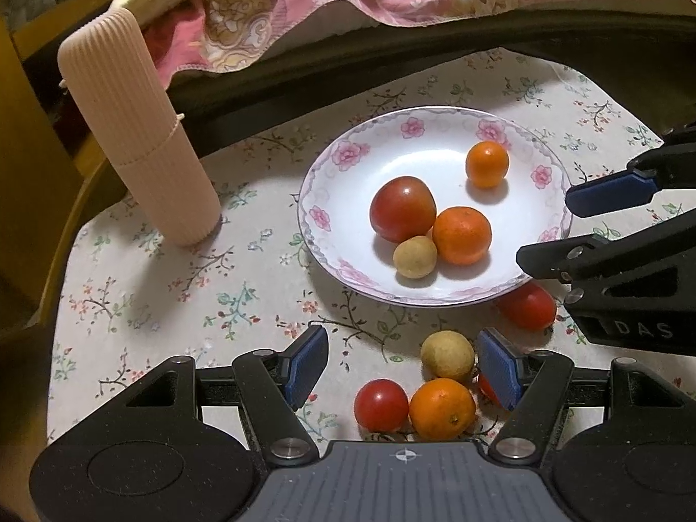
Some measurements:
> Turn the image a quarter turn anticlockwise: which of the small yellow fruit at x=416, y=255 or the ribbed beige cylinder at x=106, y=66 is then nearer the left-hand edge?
the ribbed beige cylinder
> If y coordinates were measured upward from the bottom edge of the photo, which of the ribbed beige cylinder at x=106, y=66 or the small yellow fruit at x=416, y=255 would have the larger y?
the ribbed beige cylinder
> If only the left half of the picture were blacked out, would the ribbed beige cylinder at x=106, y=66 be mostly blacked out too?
yes
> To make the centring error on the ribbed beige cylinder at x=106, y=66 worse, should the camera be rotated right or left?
right
